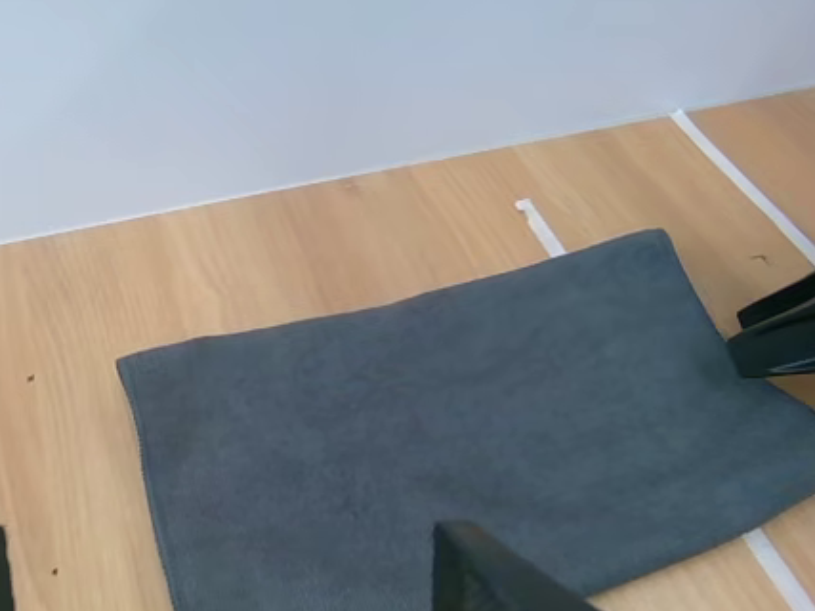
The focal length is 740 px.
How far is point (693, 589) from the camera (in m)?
0.36
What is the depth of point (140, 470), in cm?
39.3
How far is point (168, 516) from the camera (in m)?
0.36
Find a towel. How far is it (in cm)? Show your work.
Position in the image: (462, 442)
Opposite edges: (156, 538), (778, 389)
Apparent size = sqrt((778 - 156)^2 + (538 - 389)^2) = 640 px
Real size: about 34.8 cm
Depth = focal length * real size / apparent size = 740 * 34.8 / 640 = 40.2 cm
